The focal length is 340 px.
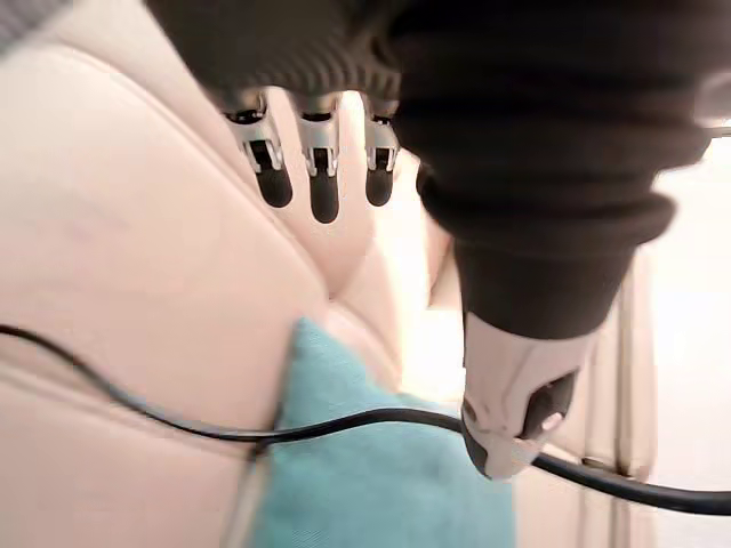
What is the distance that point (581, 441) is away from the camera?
57.1 centimetres

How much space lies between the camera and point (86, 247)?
192 millimetres

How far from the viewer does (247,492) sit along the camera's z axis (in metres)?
0.268

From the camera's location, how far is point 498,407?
8.3cm

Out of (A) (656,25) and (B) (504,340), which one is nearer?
(A) (656,25)

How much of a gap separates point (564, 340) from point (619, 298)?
32.09 inches

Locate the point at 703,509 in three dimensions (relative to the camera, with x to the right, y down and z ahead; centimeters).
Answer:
(8.5, 5.8, 8.6)

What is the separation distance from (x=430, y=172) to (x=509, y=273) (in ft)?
0.077

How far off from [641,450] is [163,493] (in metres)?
0.686

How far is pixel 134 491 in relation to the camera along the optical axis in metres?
0.195

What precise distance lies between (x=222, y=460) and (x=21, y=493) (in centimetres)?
11.4

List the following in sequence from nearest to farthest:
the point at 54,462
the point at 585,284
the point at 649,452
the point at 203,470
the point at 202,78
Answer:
1. the point at 585,284
2. the point at 202,78
3. the point at 54,462
4. the point at 203,470
5. the point at 649,452

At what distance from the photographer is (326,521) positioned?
0.269 m

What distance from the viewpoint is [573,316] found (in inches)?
2.53

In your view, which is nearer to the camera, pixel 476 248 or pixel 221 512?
pixel 476 248

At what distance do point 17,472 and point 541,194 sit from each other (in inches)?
9.15

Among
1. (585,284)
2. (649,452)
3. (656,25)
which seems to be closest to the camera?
(656,25)

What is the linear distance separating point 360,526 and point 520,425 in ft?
0.800

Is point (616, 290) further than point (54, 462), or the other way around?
point (54, 462)

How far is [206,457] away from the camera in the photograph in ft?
0.778

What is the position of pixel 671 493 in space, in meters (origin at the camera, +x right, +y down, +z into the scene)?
(0.079, 0.056, 0.091)

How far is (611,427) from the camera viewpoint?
599mm

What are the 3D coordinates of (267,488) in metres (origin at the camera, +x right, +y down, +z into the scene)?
(-0.086, 0.166, 0.280)
